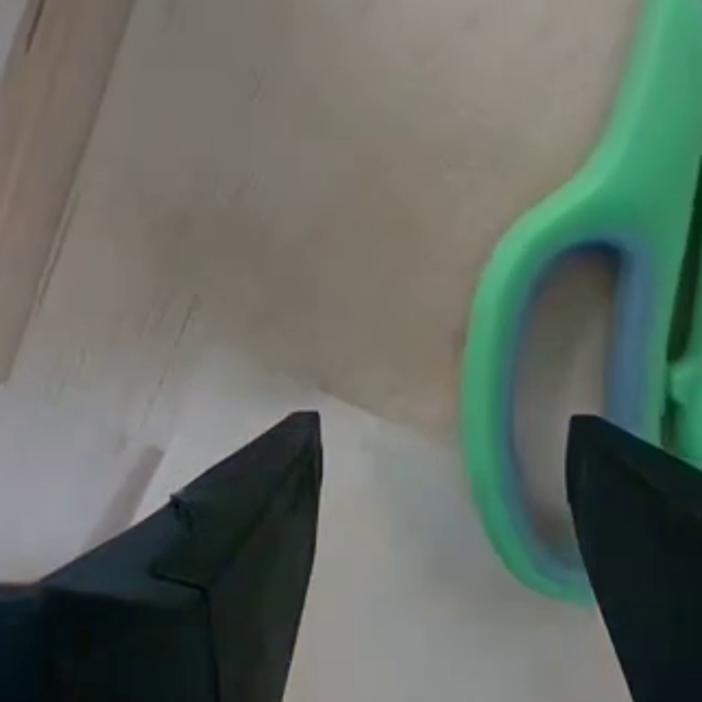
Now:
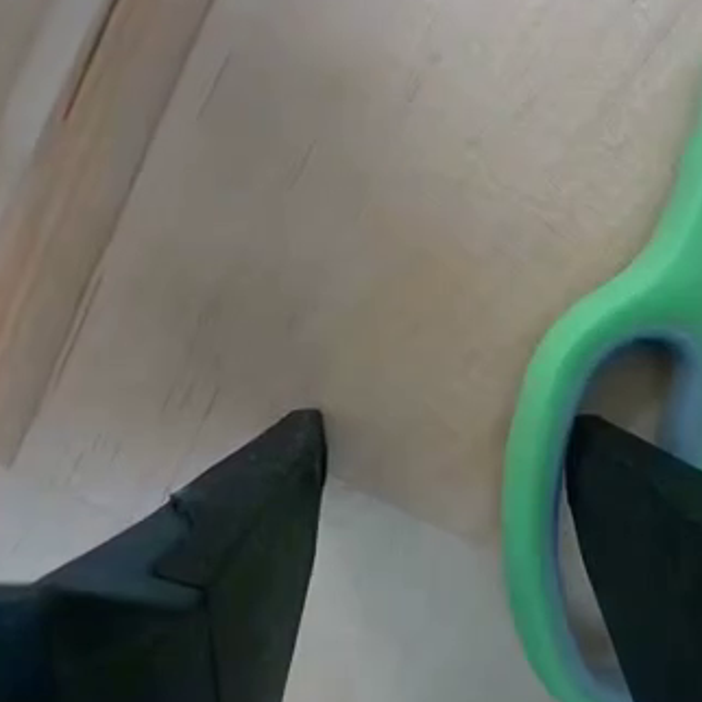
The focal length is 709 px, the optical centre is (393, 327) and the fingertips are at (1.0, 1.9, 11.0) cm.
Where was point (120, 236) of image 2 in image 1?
[91, 158]
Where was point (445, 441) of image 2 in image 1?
[404, 339]
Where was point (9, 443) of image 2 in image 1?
[3, 358]
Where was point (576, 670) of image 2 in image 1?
[533, 552]
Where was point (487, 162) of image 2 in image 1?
[437, 76]
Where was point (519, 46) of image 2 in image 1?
out of view
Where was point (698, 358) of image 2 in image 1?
[642, 260]
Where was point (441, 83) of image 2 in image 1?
[389, 1]
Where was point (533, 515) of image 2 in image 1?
[489, 422]
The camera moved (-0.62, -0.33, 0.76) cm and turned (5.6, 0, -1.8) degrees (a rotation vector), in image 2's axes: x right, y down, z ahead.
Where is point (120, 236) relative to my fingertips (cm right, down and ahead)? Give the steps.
In image 1: (91, 158)
Lens distortion: small, but the point shifts too little to triangulate reliably
Depth by eye ≈ 10.4 cm
Right of the camera = (x - centre x) × depth / focal length = (120 - 393) × 10.4 / 709 = -4.0 cm
Down from the camera = (y - centre y) × depth / focal length = (236 - 327) × 10.4 / 709 = -1.3 cm
Offset = (right, down, depth) - fingertips = (-4.0, -1.3, 10.4) - (1.0, 1.9, 11.0) = (-5.0, -3.2, -0.6) cm
Would the fingertips close on that exact spot? no
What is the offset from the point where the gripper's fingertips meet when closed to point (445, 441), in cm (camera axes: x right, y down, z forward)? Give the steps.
In image 1: (404, 339)
Lens distortion: small
Without the rotation = (404, 339) rotated by (-5.6, 0, 1.8) degrees = (403, 409)
Disparity in x = 403 - 445 = -42 px
Pixels from centre = 403 - 393 = 10 px
Depth = (focal length × move right - pixels from centre × move ahead) / disparity = (709 × (-0.62) - 10 × 0.76) / (-42) = (-439.58 - 7.6) / (-42) = -447.18 / (-42) = 10.6 cm
Right of the camera = (x - centre x) × depth / focal length = (445 - 393) × 10.6 / 709 = 0.8 cm
Down from the camera = (y - centre y) × depth / focal length = (441 - 327) × 10.6 / 709 = 1.7 cm
Offset = (right, down, depth) - fingertips = (0.8, 1.7, 10.6) - (1.0, 1.9, 11.0) = (-0.2, -0.2, -0.4) cm
Would the fingertips close on that exact spot? yes
